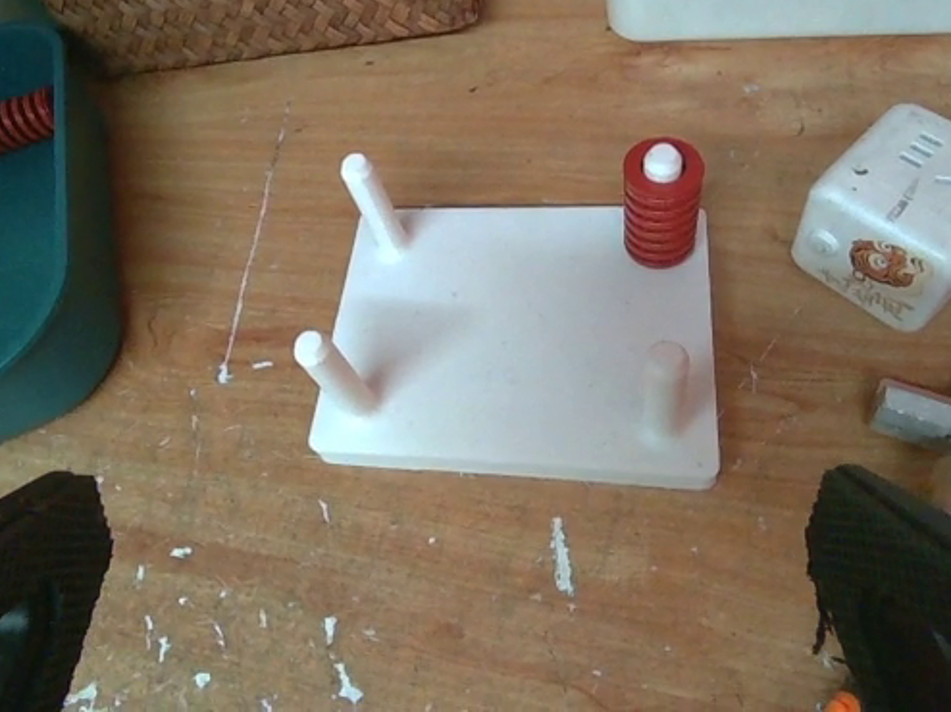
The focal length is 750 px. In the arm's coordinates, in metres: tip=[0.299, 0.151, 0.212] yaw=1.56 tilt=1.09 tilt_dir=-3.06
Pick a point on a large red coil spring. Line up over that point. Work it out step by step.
Large red coil spring: at (659, 210)
Spot straight below the gripper: (570, 668)
Offset right in the picture ≈ 0.049 m
Offset up in the picture ≈ 0.146 m
Picture right, in the arm's axes = (cos(yaw), sin(yaw)) = (cos(1.56), sin(1.56)) = (0.011, 1.000)
Picture up, in the arm's axes = (-sin(yaw), cos(yaw)) = (-1.000, 0.011)
Move = offset right * picture right + offset up * picture up = 0.049 * (0.011, 1.000) + 0.146 * (-1.000, 0.011) = (-0.145, 0.051) m
Target = tip + move = (0.299, 0.151) + (-0.145, 0.051) = (0.154, 0.202) m
Distance to move = sqrt((-0.145)^2 + 0.051^2) = 0.154 m
Already lined up (within 0.02 m)? 0.154 >= 0.02, so no
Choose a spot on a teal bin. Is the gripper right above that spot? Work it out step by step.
Teal bin: at (43, 316)
Spot straight below the gripper: (570, 668)
Offset right in the picture ≈ -0.198 m
Offset up in the picture ≈ 0.121 m
Picture right, in the arm's axes = (cos(yaw), sin(yaw)) = (cos(1.56), sin(1.56)) = (0.011, 1.000)
Picture up, in the arm's axes = (-sin(yaw), cos(yaw)) = (-1.000, 0.011)
Move = offset right * picture right + offset up * picture up = -0.198 * (0.011, 1.000) + 0.121 * (-1.000, 0.011) = (-0.123, -0.197) m
Target = tip + move = (0.299, 0.151) + (-0.123, -0.197) = (0.176, -0.046) m
Distance to move = sqrt((-0.123)^2 + (-0.197)^2) = 0.232 m
Lined up (within 0.02 m)? 0.232 >= 0.02, so no
